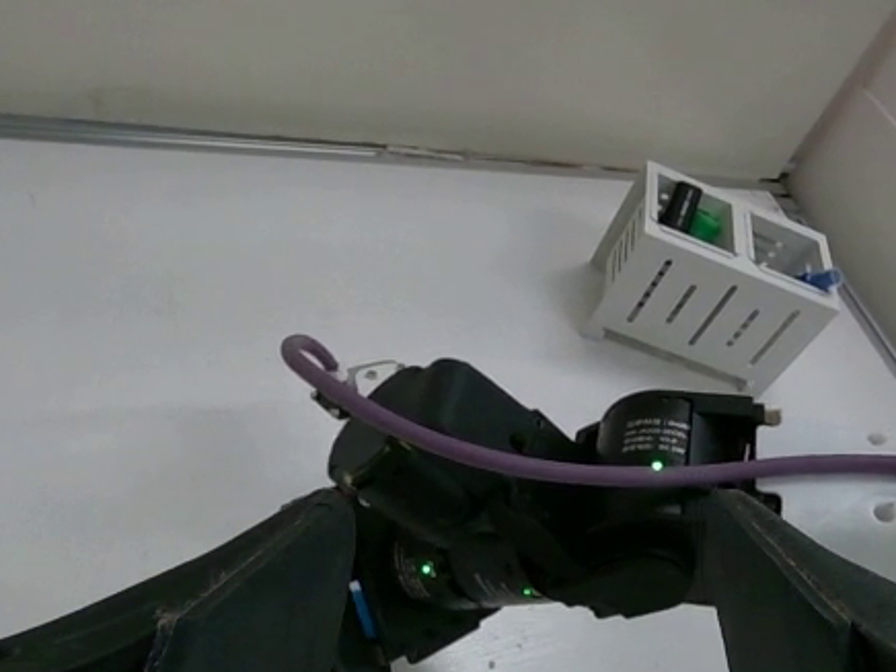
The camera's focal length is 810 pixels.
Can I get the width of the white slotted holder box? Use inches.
6.0 inches
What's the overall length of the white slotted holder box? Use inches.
8.6 inches
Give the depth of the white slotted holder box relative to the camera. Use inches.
27.3 inches
